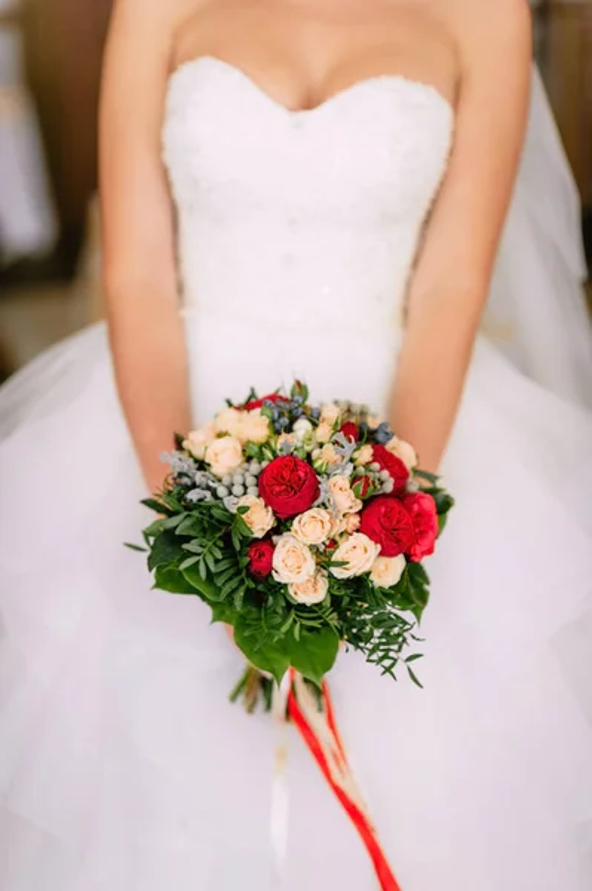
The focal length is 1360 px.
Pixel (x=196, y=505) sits 1.1 m from the camera.
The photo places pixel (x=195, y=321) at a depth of 1.5 m.
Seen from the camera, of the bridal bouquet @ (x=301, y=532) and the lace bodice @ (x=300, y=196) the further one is the lace bodice.
